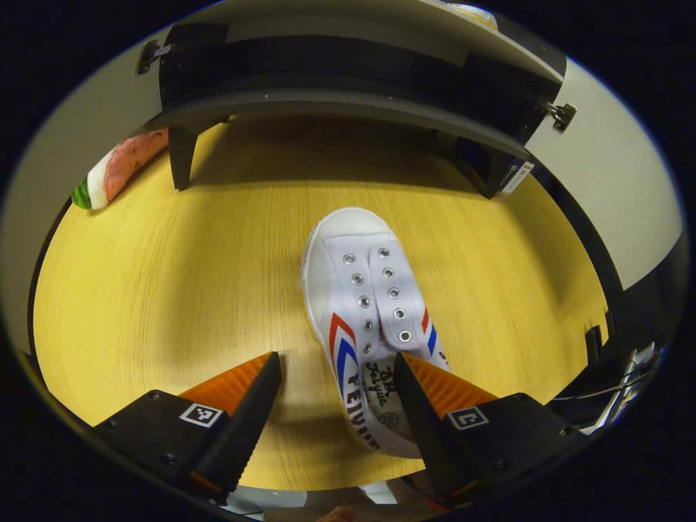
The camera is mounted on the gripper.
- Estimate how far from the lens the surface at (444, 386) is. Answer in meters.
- 0.097 m or so.
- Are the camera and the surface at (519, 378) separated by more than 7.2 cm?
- yes
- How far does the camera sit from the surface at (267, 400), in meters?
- Close to 0.106 m.
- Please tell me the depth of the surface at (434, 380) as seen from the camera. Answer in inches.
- 4.1 in.
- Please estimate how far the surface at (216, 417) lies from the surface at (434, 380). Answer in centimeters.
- roughly 10.8 cm
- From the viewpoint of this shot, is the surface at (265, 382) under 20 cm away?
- yes
